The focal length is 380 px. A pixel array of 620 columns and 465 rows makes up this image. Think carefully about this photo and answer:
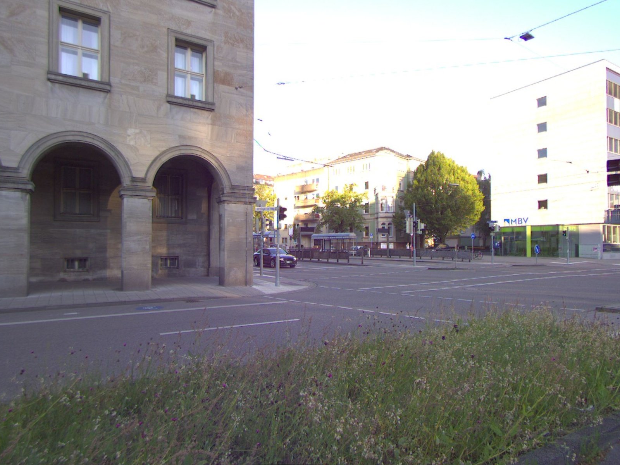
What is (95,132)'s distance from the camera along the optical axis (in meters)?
12.2

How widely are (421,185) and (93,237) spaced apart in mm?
50273

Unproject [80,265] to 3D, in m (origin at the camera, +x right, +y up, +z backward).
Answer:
(-9.33, -1.27, -15.02)

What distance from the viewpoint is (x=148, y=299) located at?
37.3 feet

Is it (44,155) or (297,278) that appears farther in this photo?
(297,278)

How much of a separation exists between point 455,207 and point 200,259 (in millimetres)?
48525

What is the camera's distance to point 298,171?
253 feet

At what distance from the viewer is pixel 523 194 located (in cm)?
5431

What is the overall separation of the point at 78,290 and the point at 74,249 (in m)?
3.56

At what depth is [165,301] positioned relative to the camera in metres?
10.9

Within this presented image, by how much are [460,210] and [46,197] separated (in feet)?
178

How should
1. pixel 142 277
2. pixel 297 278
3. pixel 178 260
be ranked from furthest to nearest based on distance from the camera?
pixel 297 278 → pixel 178 260 → pixel 142 277

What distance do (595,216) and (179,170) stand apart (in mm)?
50024

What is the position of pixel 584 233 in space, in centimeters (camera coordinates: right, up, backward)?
(3352, -13, -4856)

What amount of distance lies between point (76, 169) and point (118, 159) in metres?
3.94

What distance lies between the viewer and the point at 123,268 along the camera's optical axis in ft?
41.5

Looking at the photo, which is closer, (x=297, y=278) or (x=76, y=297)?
(x=76, y=297)

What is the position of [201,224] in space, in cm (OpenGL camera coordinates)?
(-510, 36, -1760)

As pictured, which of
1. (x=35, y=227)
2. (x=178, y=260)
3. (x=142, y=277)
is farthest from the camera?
(x=178, y=260)

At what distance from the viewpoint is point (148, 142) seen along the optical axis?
13.2 metres

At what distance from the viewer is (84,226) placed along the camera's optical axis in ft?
49.1

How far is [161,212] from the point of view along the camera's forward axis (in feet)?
55.3

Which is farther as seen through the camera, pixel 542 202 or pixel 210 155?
pixel 542 202
